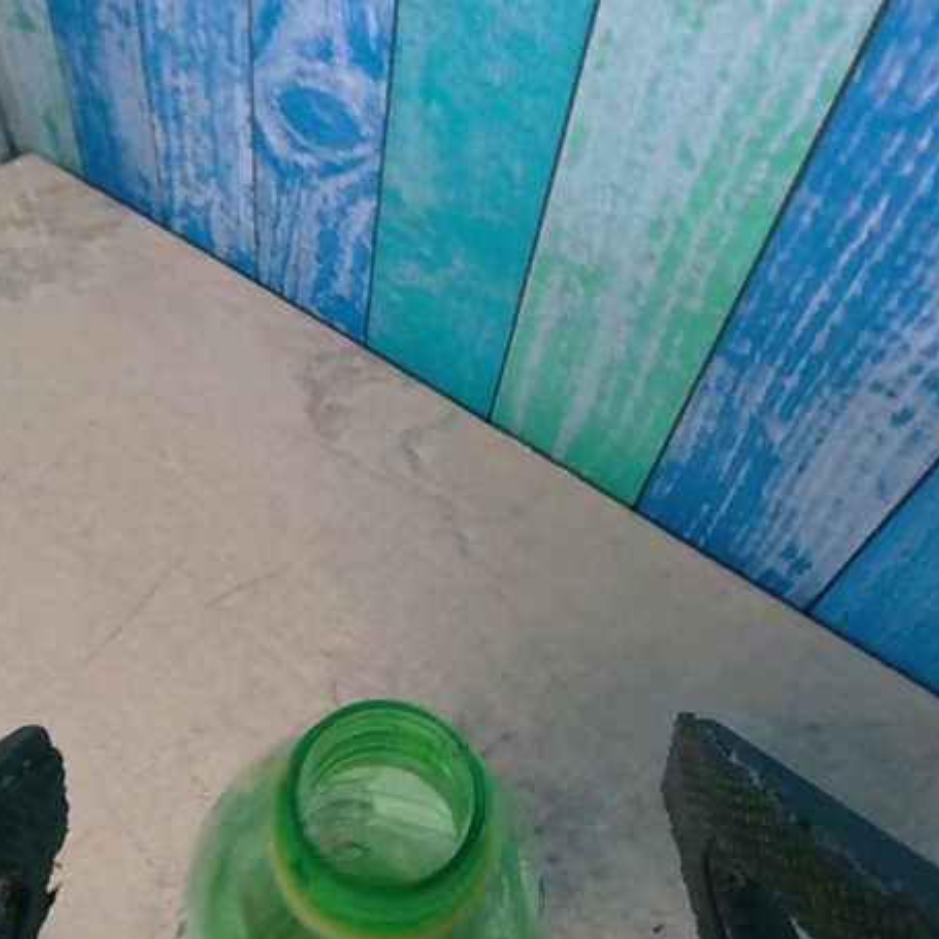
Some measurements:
From the hand camera's perspective, the green bottle at <374, 867> is offset from the gripper centerline by 19 millimeters down.
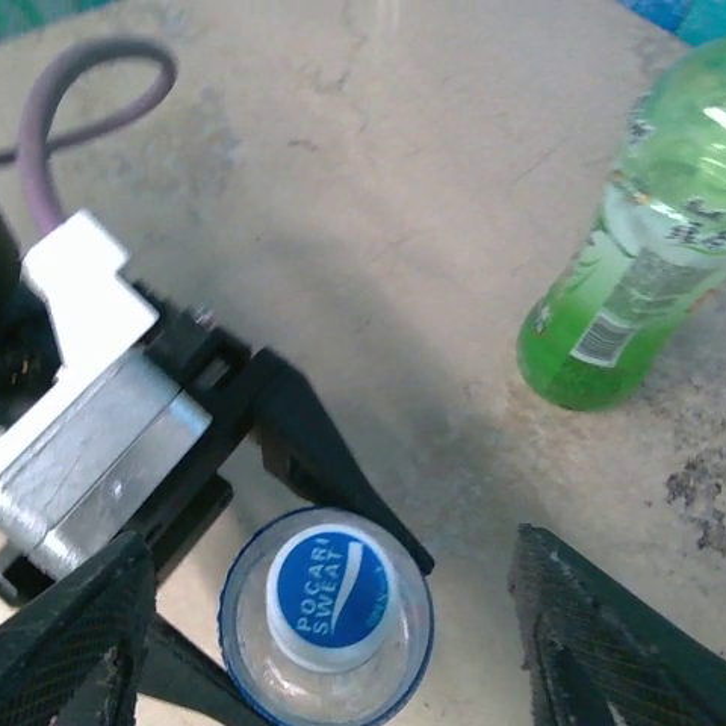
From the hand camera's perspective, the green bottle is offset from the gripper centerline by 3 millimeters up.
